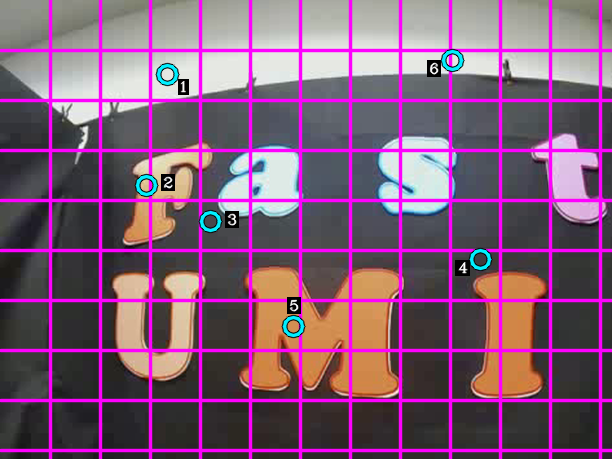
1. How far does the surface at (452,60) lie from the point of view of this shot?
Roughly 136.9 cm.
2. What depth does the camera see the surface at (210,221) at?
Around 115.7 cm.
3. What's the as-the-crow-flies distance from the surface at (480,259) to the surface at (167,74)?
The distance is about 148.9 cm.
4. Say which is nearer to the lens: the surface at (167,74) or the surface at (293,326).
The surface at (293,326), I think.
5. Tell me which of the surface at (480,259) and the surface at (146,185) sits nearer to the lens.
The surface at (480,259), I think.
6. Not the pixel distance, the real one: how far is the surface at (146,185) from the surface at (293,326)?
About 71.9 cm.
